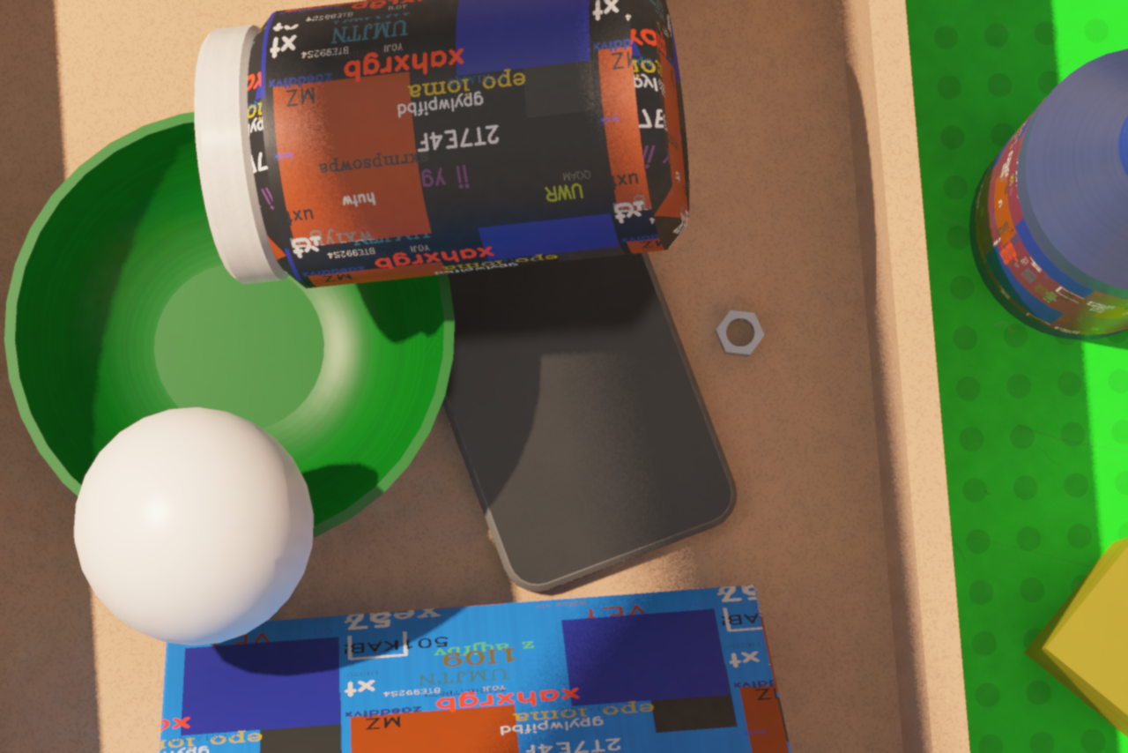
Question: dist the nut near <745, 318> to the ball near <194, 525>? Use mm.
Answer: Around 205 millimeters, point to point.

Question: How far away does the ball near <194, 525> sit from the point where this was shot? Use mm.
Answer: It's 1010 millimeters away.

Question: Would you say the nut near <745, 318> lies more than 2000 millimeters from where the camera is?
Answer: no

